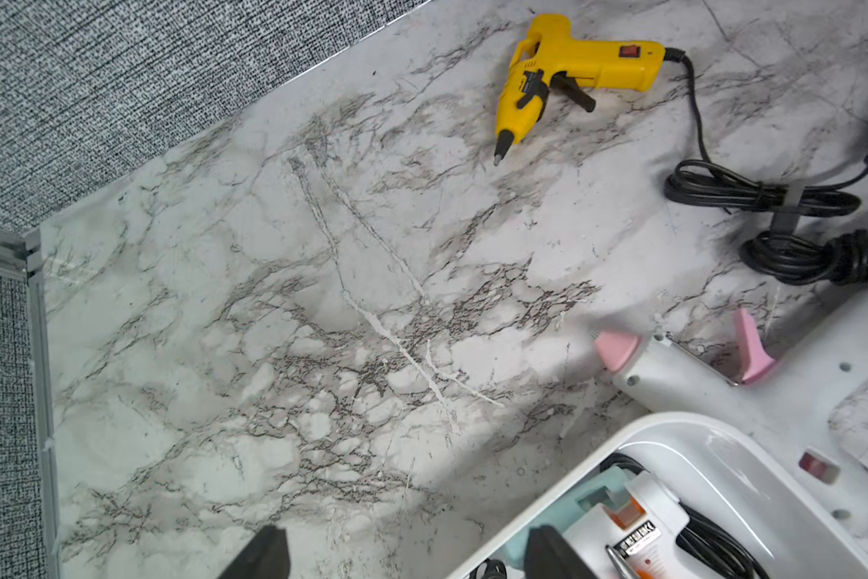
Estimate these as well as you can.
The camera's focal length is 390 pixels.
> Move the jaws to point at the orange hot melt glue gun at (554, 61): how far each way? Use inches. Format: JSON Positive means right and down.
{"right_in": 4.8, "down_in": -4.9}
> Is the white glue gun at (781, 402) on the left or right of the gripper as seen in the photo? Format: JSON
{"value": "right"}
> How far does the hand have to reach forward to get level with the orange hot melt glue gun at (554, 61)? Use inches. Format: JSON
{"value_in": 11.8}
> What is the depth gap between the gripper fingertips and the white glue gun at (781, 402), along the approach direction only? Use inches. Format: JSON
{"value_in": 4.8}
